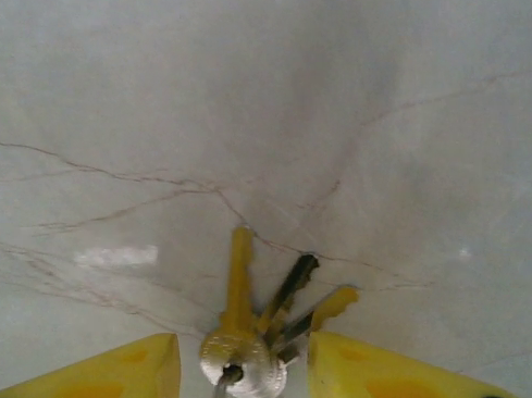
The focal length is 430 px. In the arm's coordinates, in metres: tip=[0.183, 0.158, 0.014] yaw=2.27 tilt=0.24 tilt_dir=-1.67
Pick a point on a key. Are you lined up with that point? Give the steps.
Key: at (240, 296)
Spot straight below the gripper: (242, 354)
Offset right in the picture ≈ 0.000 m
Offset up in the picture ≈ 0.012 m
Picture right, in the arm's axes = (cos(yaw), sin(yaw)) = (cos(2.27), sin(2.27)) = (-0.644, 0.765)
Picture up, in the arm's axes = (-sin(yaw), cos(yaw)) = (-0.765, -0.644)
Move = offset right × picture right + offset up × picture up = 0.000 × (-0.644, 0.765) + 0.012 × (-0.765, -0.644) = (-0.009, -0.008) m
Goal = tip + move = (0.183, 0.158) + (-0.009, -0.008) = (0.174, 0.150) m
Distance to move = √((-0.009)² + (-0.008)²) = 0.012 m
Lined up (within 0.02 m)? 0.012 < 0.02, so yes
